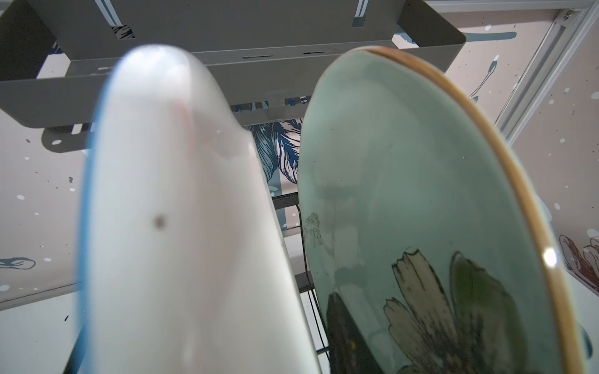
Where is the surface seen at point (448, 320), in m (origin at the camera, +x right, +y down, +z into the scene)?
(0.054, 0.047, 0.076)

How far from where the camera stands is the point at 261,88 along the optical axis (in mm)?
180

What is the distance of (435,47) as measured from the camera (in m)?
0.199

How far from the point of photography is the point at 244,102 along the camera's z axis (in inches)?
7.31

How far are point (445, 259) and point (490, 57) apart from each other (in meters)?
0.548

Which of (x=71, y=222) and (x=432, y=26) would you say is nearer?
(x=432, y=26)

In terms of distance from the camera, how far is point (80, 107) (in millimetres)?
151

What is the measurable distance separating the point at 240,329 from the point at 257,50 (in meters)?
0.282

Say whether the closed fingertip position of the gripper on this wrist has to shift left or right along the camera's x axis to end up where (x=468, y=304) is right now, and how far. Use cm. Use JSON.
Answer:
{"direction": "right", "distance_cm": 5.6}

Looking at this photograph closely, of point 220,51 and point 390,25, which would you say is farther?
point 390,25

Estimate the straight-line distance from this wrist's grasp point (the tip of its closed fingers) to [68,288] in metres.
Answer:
0.579

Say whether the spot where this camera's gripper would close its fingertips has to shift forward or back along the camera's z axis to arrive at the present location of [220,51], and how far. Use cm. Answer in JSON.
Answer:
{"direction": "forward", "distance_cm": 16.7}

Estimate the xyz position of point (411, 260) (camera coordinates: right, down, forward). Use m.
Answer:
(0.048, 0.031, 0.089)

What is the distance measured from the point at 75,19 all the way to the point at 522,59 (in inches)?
28.80

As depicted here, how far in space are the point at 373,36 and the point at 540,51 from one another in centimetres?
41.7

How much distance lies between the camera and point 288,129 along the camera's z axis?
0.400 meters

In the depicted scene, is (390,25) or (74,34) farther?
(390,25)

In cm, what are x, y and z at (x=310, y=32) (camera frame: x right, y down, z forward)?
(1.6, -18.1, 27.3)

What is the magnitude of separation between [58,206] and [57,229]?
50 mm

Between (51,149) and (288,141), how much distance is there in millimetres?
307

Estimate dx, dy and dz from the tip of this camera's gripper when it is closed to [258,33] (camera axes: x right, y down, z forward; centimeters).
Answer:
(-4.8, -22.1, 16.3)

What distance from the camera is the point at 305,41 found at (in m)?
0.280

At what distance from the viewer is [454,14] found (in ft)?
1.167

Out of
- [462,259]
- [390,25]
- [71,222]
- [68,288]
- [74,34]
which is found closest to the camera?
[462,259]

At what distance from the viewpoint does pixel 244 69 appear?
6.35 inches

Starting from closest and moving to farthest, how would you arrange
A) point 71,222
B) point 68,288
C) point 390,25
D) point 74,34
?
1. point 74,34
2. point 390,25
3. point 71,222
4. point 68,288

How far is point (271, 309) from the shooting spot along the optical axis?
9.8 cm
